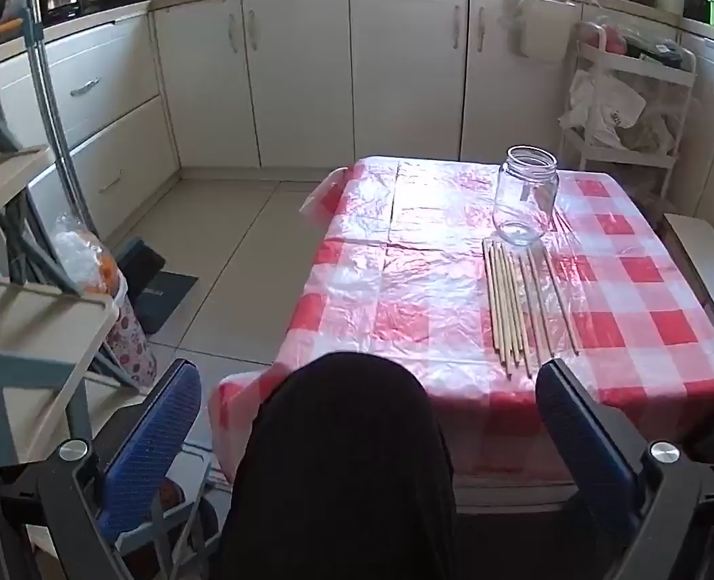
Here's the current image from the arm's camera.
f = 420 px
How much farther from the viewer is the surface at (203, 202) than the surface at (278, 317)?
435 millimetres.
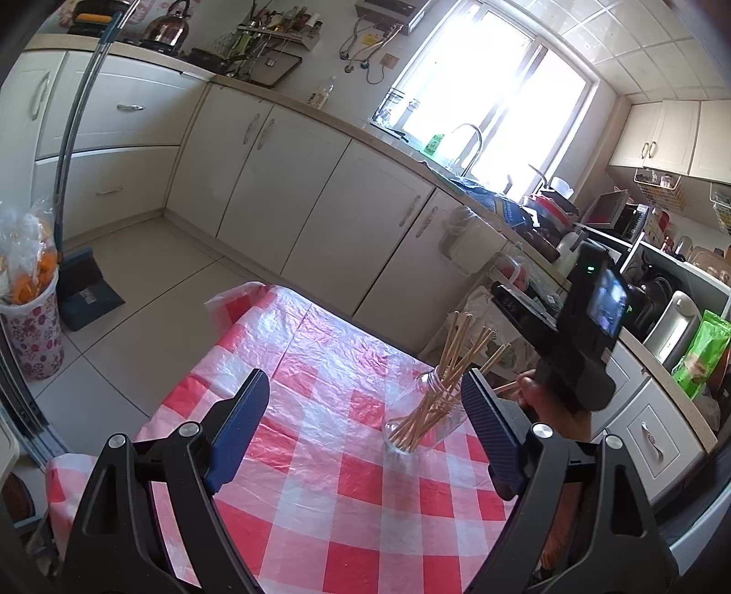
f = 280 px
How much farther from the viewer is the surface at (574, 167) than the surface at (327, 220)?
182 millimetres.
